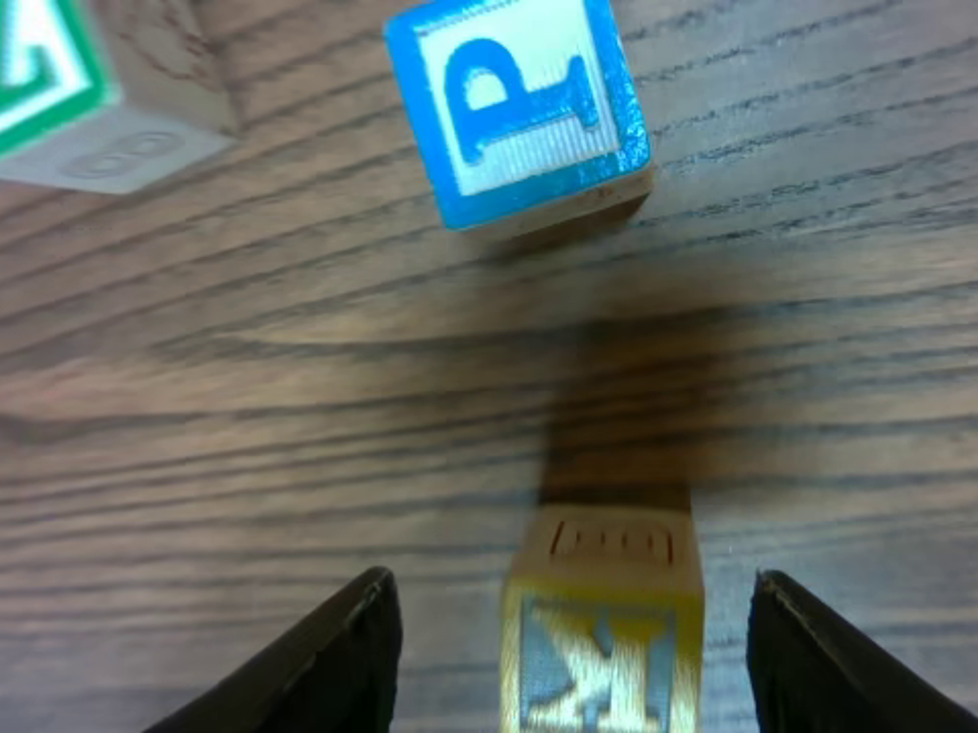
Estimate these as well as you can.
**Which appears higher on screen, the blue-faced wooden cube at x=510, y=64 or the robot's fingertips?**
The blue-faced wooden cube at x=510, y=64.

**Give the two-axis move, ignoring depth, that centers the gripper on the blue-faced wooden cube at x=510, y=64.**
Left by 1 cm / up by 7 cm.

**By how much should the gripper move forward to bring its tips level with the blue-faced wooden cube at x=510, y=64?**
2 cm.

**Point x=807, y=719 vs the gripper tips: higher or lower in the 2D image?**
Lower.

